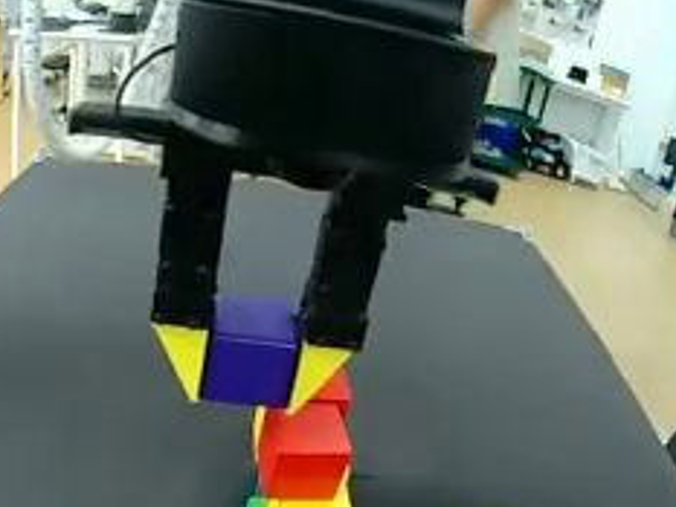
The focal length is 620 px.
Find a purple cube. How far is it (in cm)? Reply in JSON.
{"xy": [259, 331], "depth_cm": 21.9}
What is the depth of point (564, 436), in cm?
44.2
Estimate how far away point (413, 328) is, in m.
0.544
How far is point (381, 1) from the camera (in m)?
0.124
